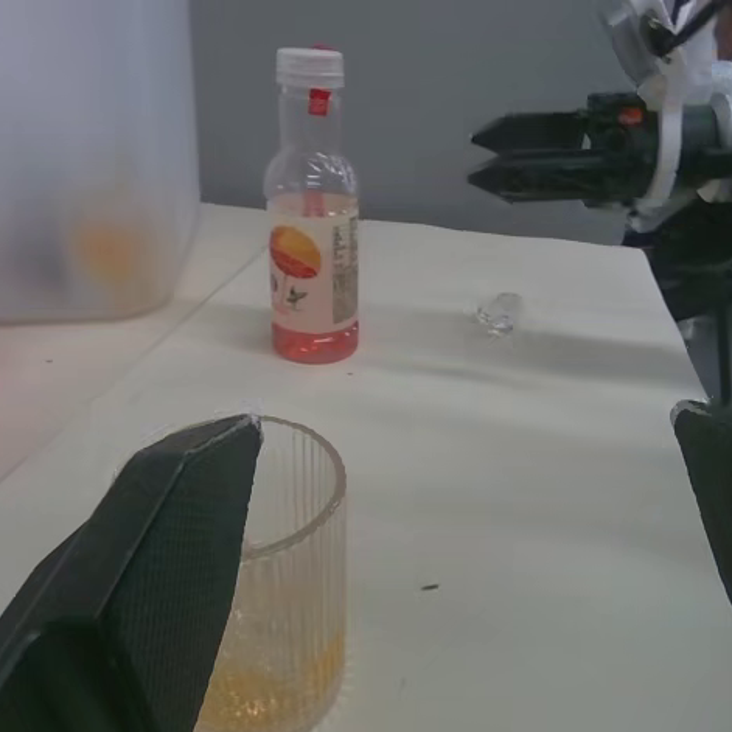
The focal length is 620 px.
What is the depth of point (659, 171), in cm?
33.8
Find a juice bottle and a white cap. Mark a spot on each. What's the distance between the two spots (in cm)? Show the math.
Juice bottle: pixel (311, 187), depth ≈ 38.2 cm
White cap: pixel (305, 69), depth ≈ 35.6 cm
Difference in the image plane ≈ 6.2 cm
Depth difference = 38.2 − 35.6 = 2.6 cm
Straight-line distance = √(difference in the image plane² + depth difference²) = √(6.2² + 2.6²) = 6.7 cm
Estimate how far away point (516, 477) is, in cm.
33.5
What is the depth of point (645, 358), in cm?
46.1
